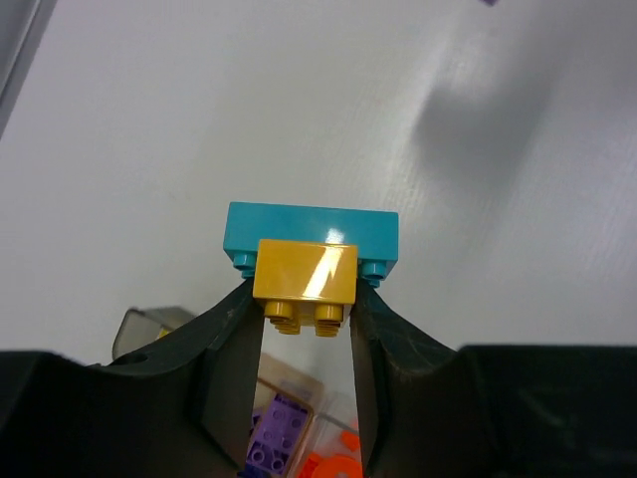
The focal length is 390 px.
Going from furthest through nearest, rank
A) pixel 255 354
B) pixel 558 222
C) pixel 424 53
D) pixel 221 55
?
pixel 221 55 > pixel 424 53 > pixel 558 222 > pixel 255 354

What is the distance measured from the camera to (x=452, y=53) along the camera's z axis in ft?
1.07

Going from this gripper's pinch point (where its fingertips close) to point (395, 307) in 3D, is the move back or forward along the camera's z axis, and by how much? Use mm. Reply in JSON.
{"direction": "forward", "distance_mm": 171}

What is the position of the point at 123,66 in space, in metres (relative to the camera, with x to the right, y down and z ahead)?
(-0.198, -0.179, 0.387)

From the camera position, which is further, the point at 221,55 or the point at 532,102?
the point at 221,55

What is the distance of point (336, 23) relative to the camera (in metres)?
0.35

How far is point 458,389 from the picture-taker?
3.9 centimetres

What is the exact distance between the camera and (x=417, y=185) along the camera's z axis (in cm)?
32.4

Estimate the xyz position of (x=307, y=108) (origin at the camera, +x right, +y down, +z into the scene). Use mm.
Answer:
(-13, -122, 347)

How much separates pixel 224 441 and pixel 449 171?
284 mm

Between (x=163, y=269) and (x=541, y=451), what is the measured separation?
1.222 ft

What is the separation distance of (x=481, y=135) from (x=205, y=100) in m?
0.25

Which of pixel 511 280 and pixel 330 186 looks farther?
pixel 330 186

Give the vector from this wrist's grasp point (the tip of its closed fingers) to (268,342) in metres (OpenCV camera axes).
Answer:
(-0.040, 0.069, 0.190)

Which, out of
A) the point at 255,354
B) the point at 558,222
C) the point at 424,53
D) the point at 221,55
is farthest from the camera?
the point at 221,55

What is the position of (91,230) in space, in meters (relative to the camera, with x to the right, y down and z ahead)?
(-0.227, -0.013, 0.380)

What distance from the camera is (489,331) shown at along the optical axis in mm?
306

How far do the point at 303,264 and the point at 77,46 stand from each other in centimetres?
42.7

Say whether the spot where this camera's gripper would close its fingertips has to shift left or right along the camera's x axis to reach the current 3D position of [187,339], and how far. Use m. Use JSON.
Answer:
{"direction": "left", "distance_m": 0.024}

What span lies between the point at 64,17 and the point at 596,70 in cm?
50.9

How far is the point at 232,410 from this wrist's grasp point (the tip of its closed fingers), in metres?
0.06

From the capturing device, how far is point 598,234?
295 millimetres

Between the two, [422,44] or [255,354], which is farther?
[422,44]

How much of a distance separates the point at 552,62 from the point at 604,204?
121mm

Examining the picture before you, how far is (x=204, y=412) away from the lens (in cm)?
7.4

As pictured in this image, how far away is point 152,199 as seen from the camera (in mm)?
370

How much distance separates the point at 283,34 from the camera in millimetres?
356
